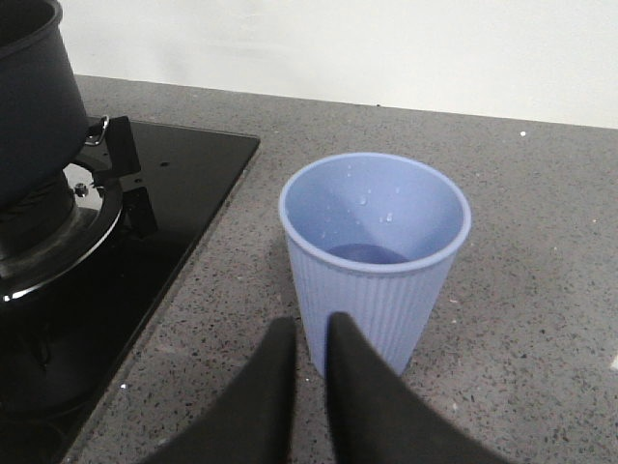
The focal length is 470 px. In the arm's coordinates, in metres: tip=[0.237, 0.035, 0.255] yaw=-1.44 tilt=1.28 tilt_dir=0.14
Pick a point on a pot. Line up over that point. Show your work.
Pot: pixel (34, 87)
Spot straight below the gripper: (315, 350)
Offset right in the picture: about -0.153 m
Offset up in the picture: about 0.187 m
Picture right, in the arm's axes = (cos(yaw), sin(yaw)) = (cos(-1.44), sin(-1.44)) = (0.130, -0.991)
Picture up, in the arm's axes = (-sin(yaw), cos(yaw)) = (0.991, 0.130)
Move = offset right * picture right + offset up * picture up = -0.153 * (0.130, -0.991) + 0.187 * (0.991, 0.130) = (0.165, 0.176) m
New position = tip + move = (0.237, 0.035) + (0.165, 0.176) = (0.402, 0.211) m
Length of the move = sqrt(0.165^2 + 0.176^2) = 0.241 m
Lined up before moving (within 0.02 m)? 0.241 >= 0.02, so no
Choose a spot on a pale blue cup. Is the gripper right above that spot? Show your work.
Pale blue cup: pixel (377, 251)
Spot straight below the gripper: (315, 350)
Offset right in the picture: about 0.034 m
Offset up in the picture: about 0.124 m
Picture right, in the arm's axes = (cos(yaw), sin(yaw)) = (cos(-1.44), sin(-1.44)) = (0.130, -0.991)
Picture up, in the arm's axes = (-sin(yaw), cos(yaw)) = (0.991, 0.130)
Move = offset right * picture right + offset up * picture up = 0.034 * (0.130, -0.991) + 0.124 * (0.991, 0.130) = (0.127, -0.018) m
New position = tip + move = (0.237, 0.035) + (0.127, -0.018) = (0.364, 0.017) m
Length of the move = sqrt(0.127^2 + (-0.018)^2) = 0.128 m
Lined up (within 0.02 m)? 0.128 >= 0.02, so no
